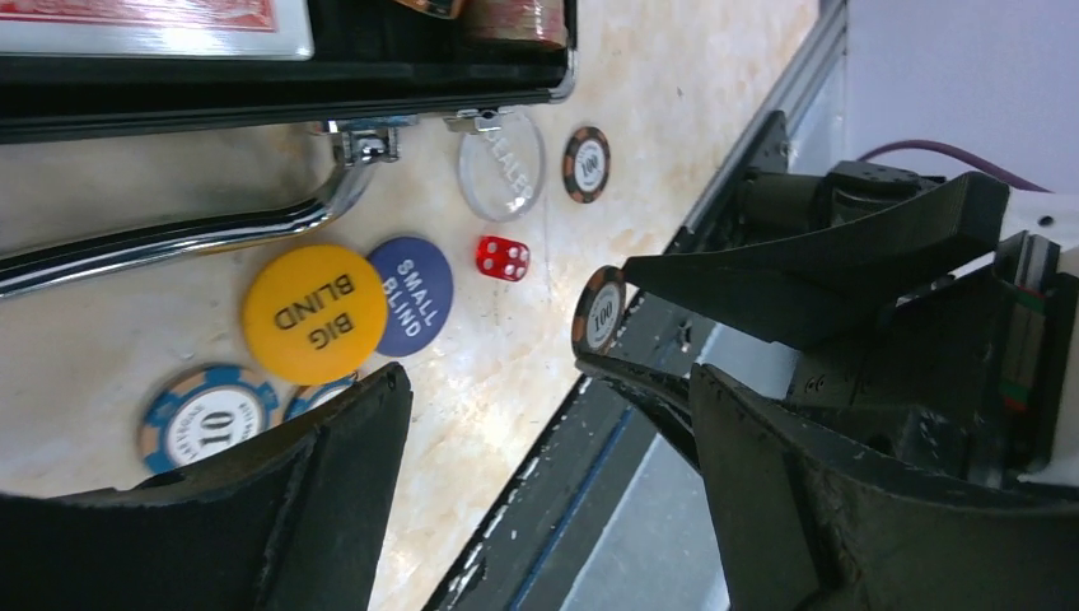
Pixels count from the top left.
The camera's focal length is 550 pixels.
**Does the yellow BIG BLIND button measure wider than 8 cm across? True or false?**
False

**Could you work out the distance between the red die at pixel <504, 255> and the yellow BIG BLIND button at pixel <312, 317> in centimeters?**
8.7

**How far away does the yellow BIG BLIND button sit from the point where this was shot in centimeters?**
18.4

